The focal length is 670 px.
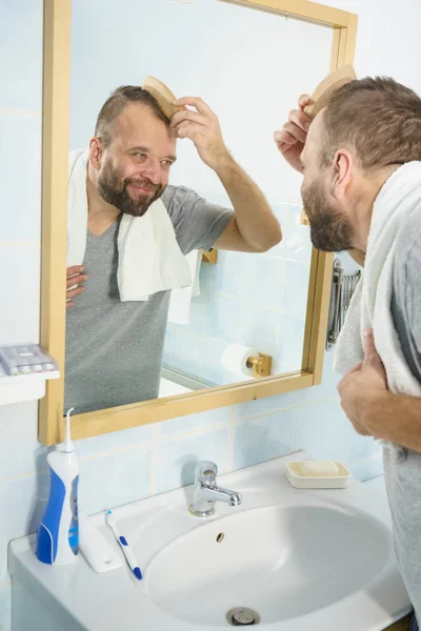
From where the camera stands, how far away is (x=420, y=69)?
1718mm

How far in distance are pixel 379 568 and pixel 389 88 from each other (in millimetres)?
868

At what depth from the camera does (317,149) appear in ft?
3.88

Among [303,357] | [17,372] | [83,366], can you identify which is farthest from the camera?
[303,357]

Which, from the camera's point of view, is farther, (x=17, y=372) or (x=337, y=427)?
(x=337, y=427)

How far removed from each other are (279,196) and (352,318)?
366mm

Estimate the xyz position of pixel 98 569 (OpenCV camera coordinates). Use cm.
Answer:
(-19, 42, 112)

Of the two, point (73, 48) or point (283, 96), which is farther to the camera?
point (283, 96)

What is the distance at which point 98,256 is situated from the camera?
3.89ft

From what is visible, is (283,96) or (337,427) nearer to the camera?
(283,96)

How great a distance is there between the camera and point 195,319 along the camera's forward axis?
1354mm

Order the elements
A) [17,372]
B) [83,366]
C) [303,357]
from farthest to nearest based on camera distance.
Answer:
[303,357]
[83,366]
[17,372]

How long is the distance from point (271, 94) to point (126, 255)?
47cm

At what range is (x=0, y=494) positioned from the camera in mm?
1163

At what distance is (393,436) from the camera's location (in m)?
0.98

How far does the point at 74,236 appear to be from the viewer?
1141 mm

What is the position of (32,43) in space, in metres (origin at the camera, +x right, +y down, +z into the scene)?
(-0.27, -0.42, 1.04)

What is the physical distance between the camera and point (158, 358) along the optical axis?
1302mm

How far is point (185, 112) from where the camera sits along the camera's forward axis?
1243 millimetres

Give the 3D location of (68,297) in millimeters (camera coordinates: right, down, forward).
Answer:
(-243, -32, 1157)

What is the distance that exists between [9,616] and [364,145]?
1.03 meters

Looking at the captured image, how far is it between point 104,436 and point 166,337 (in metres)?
0.22

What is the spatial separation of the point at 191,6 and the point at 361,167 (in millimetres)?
439
